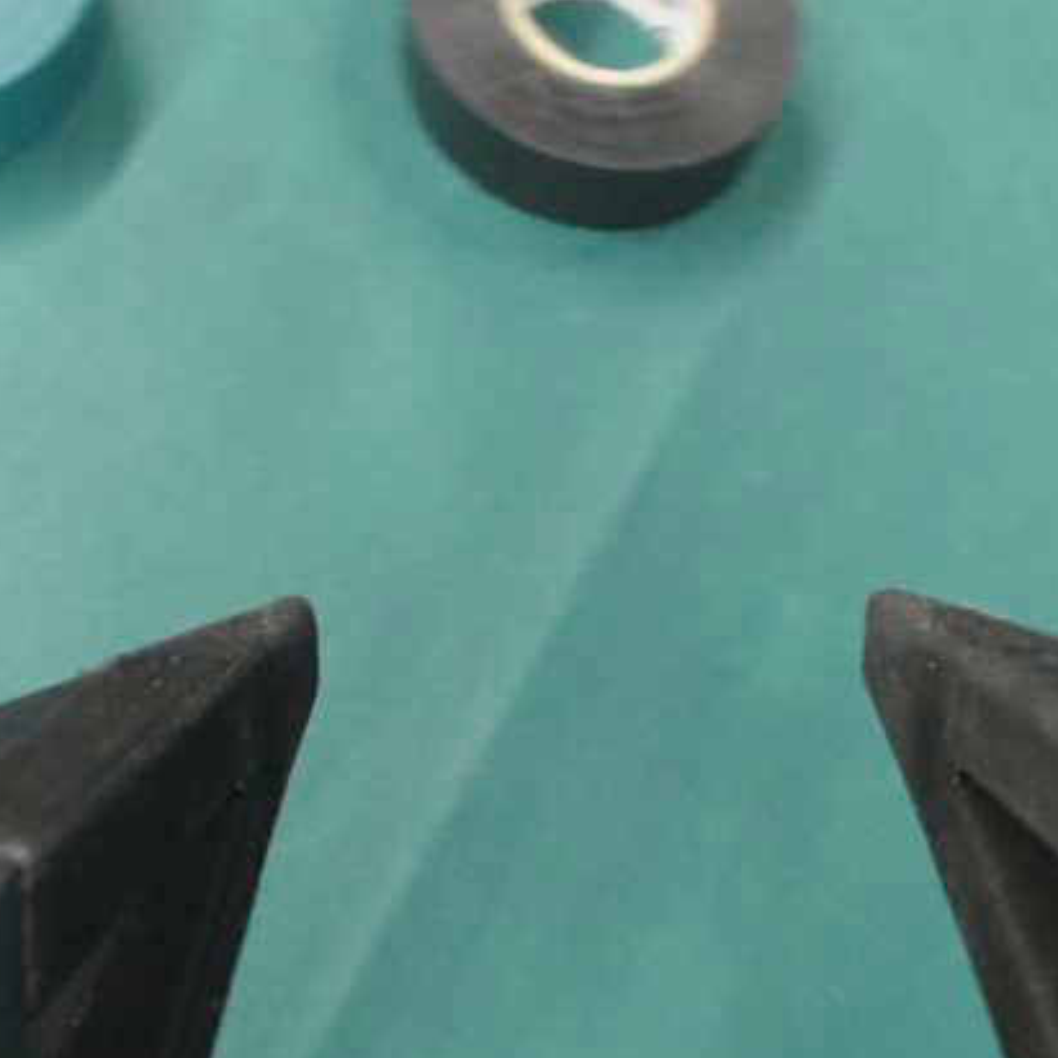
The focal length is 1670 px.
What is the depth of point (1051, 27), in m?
0.332
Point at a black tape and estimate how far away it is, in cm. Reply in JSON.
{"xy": [577, 153], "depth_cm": 27.9}
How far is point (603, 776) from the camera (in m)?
0.259
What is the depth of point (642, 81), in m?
0.287
